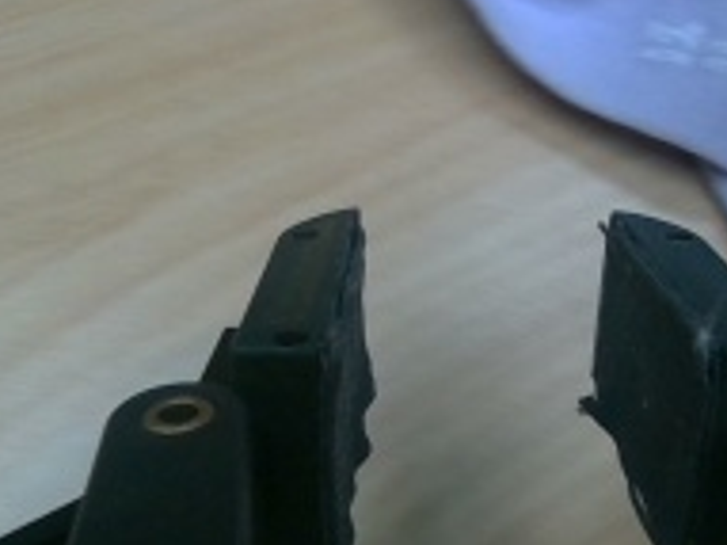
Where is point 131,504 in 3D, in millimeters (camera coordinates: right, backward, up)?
(-17, -63, -17)

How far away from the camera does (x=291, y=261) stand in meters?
0.092

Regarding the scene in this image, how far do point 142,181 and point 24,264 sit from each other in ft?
0.086

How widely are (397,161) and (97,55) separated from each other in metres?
0.070

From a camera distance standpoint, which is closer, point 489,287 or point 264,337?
point 264,337

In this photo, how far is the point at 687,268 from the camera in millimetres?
85

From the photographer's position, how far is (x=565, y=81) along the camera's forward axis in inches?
6.36

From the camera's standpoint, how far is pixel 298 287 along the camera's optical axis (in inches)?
3.40

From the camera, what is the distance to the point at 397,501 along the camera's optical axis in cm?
12.9

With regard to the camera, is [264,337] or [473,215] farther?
[473,215]

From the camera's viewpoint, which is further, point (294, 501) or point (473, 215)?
point (473, 215)

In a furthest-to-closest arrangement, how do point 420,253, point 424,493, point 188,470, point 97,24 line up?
point 97,24
point 420,253
point 424,493
point 188,470

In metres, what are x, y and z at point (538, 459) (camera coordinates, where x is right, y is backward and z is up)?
(0.028, -0.132, -0.030)

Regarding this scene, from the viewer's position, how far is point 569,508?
127mm

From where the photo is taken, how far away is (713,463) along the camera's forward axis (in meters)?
0.073

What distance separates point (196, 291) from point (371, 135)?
47 millimetres

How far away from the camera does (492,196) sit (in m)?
0.157

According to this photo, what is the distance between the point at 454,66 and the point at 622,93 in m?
0.036

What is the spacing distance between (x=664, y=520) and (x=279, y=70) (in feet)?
0.408

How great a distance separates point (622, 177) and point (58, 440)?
11.1 cm

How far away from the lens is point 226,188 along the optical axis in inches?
6.27

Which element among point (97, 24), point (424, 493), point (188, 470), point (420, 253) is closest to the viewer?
point (188, 470)

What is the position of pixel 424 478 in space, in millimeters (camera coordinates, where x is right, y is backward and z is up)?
(10, -131, -32)
